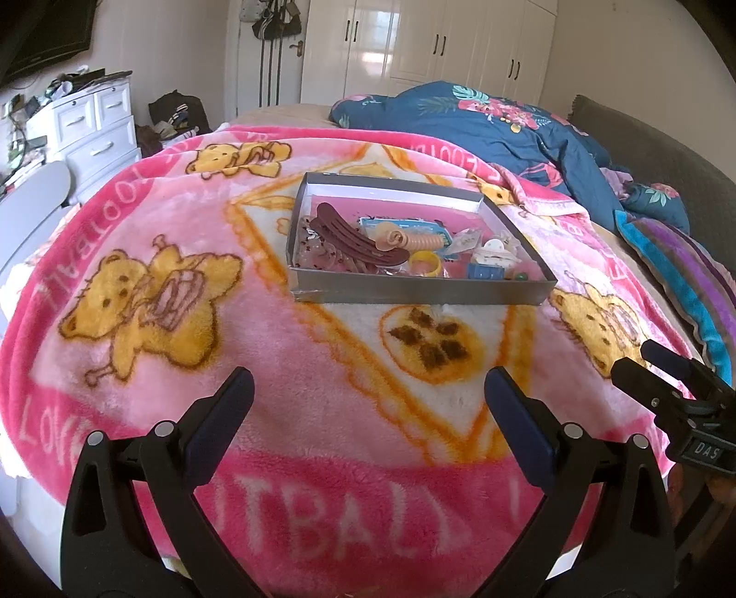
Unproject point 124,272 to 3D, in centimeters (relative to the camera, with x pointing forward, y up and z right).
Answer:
(23.8, 2.5, -28.3)

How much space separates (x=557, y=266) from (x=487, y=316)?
0.208m

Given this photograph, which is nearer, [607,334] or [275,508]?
[275,508]

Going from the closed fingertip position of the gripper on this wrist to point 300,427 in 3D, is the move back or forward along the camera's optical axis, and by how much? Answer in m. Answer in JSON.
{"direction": "forward", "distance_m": 0.032}

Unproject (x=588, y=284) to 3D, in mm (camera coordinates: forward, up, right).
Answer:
(350, 15, 349)

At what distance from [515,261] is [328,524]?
0.327m

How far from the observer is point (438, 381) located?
0.684 ft

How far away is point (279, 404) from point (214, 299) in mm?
123

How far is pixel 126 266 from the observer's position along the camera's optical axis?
0.804 ft

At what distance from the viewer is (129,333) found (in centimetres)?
18.3

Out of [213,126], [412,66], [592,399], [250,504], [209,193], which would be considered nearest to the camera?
[250,504]

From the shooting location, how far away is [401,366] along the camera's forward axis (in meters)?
0.216

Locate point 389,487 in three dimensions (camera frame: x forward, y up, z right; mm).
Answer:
(139, -115, 13)

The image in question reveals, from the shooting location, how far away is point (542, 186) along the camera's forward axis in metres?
0.563

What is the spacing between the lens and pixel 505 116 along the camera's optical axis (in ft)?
1.811

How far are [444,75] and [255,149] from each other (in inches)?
96.14

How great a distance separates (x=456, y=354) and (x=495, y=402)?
5.28 inches

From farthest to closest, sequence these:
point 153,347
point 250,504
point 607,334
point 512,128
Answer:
point 512,128, point 607,334, point 153,347, point 250,504

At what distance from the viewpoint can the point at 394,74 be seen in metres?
1.987

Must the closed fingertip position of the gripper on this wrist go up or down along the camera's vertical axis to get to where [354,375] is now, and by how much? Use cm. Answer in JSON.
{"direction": "down", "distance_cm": 2.5}

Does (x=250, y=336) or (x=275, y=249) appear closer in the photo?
(x=250, y=336)

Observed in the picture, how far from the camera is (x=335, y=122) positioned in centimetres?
92.0

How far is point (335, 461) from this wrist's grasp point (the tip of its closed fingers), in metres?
0.070

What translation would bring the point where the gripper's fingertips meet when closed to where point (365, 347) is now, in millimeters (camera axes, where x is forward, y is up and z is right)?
(95, -9, -2)

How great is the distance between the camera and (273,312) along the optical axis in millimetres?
239

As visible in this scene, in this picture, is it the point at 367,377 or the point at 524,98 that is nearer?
the point at 367,377

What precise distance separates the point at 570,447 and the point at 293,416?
159mm
